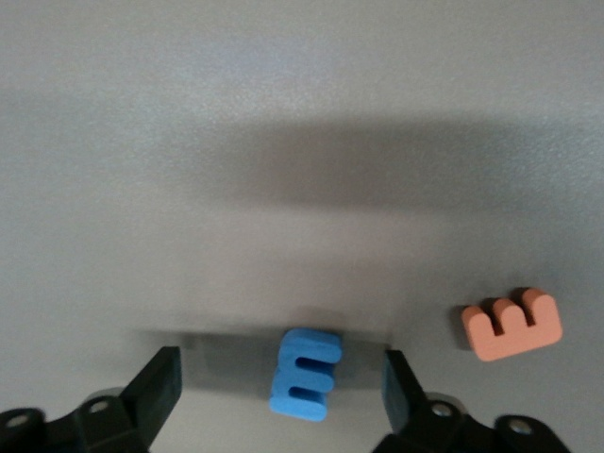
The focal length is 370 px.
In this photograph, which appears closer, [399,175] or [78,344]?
[399,175]

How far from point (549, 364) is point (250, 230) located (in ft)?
0.427

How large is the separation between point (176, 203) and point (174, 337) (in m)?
0.057

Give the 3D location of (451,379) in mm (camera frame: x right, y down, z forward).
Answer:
(60, 61, 149)

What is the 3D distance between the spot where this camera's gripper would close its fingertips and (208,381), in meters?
0.032

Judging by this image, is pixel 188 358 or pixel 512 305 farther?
pixel 188 358

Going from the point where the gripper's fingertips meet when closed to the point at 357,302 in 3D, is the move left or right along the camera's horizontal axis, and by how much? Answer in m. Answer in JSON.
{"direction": "right", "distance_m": 0.031}

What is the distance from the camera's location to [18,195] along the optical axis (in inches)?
5.67

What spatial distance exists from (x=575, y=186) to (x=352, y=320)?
95mm

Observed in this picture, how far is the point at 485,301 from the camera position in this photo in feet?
0.462

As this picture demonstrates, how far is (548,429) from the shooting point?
97mm

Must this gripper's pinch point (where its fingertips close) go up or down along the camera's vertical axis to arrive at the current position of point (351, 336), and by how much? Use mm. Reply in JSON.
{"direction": "up", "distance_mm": 19}

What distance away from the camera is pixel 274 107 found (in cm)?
13.0

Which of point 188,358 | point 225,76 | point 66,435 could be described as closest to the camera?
point 66,435

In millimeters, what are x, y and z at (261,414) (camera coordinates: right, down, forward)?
(-19, 81, 159)

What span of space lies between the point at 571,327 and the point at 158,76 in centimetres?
18.2

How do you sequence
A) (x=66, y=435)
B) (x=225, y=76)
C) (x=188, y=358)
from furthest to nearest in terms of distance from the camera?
(x=188, y=358), (x=225, y=76), (x=66, y=435)

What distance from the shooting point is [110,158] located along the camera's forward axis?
13.8 centimetres

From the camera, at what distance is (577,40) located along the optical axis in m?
0.119

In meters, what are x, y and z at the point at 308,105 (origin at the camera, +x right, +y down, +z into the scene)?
(0.001, -0.044, 0.129)

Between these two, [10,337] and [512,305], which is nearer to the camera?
[512,305]

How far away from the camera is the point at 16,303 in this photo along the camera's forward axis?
0.508ft

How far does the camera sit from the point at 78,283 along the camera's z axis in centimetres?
15.1

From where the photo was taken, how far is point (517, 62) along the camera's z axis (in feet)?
0.399

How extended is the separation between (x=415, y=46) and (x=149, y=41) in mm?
93

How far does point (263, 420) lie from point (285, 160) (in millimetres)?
113

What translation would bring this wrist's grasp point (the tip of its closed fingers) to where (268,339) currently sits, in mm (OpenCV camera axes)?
(-5, -17, -13)
